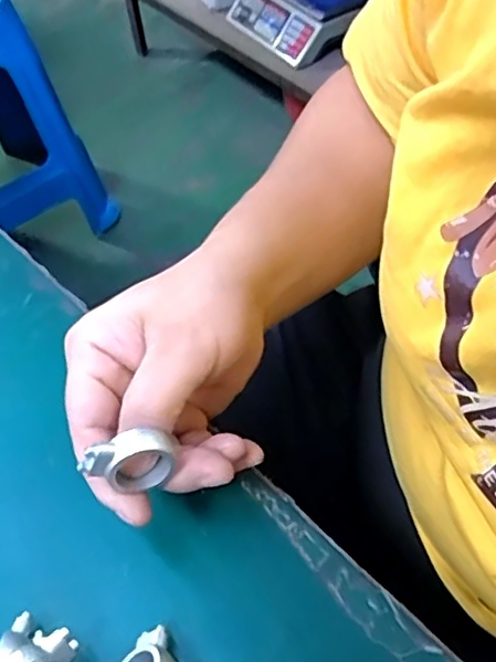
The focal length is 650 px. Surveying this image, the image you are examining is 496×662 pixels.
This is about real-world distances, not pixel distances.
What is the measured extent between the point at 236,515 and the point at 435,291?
125mm

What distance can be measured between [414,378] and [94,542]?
152mm

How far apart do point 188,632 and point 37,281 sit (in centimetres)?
21.9

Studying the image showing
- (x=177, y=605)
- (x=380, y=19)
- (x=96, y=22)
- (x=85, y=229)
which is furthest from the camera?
(x=96, y=22)

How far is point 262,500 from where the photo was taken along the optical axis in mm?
281

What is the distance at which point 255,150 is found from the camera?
5.508 feet

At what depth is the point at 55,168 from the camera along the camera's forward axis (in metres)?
1.35

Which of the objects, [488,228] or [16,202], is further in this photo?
[16,202]

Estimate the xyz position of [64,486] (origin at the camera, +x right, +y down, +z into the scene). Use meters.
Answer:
(-0.084, 0.071, 0.290)

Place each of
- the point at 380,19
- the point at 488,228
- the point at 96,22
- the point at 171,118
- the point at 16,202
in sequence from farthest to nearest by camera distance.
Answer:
the point at 96,22 → the point at 171,118 → the point at 16,202 → the point at 380,19 → the point at 488,228

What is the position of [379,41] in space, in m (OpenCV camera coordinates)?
(0.062, -0.136, 0.317)

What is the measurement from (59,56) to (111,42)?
0.15m

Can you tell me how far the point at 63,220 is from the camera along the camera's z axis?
140.6 cm

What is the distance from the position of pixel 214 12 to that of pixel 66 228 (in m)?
0.64

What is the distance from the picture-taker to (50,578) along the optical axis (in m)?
0.26

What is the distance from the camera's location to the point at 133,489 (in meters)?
0.24

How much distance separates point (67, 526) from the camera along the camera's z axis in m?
0.28

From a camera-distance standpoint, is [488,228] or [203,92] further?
[203,92]

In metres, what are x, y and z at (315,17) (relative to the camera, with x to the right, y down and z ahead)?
(0.141, -0.657, 1.412)

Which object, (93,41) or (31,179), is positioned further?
(93,41)

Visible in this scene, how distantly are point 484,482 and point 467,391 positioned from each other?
3.5cm

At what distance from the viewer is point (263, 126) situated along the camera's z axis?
1714 millimetres

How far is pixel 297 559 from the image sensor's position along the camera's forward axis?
0.26 meters
